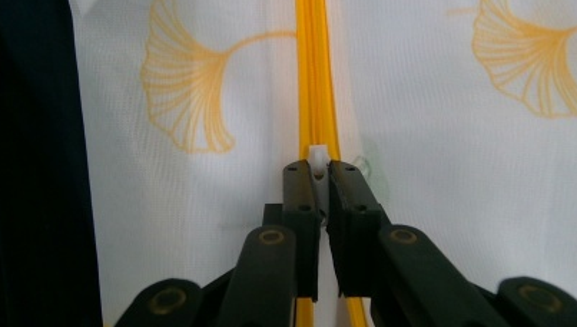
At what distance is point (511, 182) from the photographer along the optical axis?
12.4 cm

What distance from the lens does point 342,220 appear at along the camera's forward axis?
7.4cm

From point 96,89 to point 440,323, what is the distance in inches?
4.99

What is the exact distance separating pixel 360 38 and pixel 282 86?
0.038 m

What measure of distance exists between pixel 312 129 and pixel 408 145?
4.4 cm

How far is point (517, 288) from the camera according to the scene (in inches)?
2.12

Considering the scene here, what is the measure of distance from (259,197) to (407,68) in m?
0.076

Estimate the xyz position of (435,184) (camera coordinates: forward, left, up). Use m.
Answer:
(0.125, -0.060, -0.008)

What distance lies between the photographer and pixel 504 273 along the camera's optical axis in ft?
0.370

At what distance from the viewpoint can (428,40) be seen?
121mm

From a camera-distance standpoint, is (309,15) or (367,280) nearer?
(367,280)

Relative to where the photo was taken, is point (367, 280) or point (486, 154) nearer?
point (367, 280)

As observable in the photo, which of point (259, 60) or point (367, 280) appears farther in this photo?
point (259, 60)

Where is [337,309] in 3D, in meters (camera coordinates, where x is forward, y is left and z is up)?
(0.102, -0.016, -0.048)

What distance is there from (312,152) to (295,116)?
0.053 feet

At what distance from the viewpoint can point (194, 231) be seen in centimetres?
10.5

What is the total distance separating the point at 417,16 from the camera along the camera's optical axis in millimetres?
121

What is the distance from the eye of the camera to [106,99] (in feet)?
0.377

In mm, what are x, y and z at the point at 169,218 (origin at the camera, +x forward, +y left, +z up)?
(108, 41, -19)

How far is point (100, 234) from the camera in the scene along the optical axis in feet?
0.335

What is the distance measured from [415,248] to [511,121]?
96 mm
